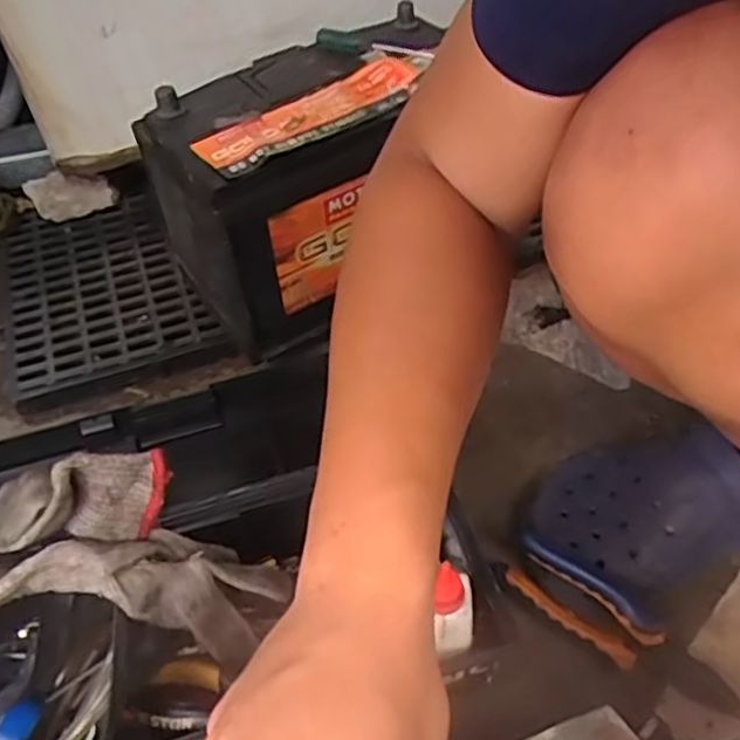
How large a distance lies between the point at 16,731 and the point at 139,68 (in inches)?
24.82

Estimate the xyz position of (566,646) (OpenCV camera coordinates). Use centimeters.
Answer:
(13.9, 19.7, 52.6)

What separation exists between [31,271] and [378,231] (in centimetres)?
59.3

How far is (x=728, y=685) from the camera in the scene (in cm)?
52.8

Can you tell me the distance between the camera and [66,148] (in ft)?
2.66

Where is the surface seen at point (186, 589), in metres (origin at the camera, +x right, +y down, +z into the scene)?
(-0.116, 0.139, 0.467)

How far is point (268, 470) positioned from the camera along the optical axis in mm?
716

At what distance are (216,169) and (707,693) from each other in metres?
0.53

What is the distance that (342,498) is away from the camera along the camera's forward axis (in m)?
0.32

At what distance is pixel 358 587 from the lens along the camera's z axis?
29.1 centimetres

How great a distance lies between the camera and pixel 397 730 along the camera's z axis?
26.2 cm

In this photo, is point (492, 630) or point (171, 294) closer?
point (492, 630)

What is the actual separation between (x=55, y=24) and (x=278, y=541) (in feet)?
1.51

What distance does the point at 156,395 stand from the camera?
73.7cm

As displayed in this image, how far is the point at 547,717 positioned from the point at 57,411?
521mm

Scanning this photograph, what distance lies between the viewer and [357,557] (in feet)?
0.98

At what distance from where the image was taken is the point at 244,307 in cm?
66.0

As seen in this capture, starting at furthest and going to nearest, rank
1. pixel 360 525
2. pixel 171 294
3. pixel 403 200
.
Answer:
pixel 171 294, pixel 403 200, pixel 360 525

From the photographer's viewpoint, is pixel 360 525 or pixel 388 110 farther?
pixel 388 110

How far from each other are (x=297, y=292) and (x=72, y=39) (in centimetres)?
29.8

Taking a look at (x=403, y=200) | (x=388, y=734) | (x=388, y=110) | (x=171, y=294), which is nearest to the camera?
(x=388, y=734)

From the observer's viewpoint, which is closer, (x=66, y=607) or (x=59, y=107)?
(x=66, y=607)

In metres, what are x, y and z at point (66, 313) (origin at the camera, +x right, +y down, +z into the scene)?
(-0.319, -0.059, 0.778)
